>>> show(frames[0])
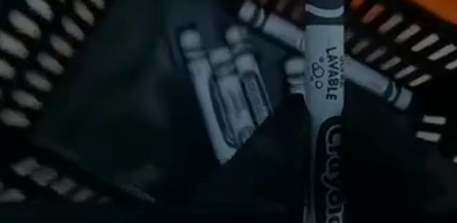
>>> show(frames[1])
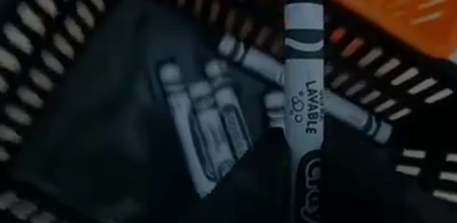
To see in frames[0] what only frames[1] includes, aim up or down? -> Up
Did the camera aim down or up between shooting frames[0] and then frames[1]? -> Up
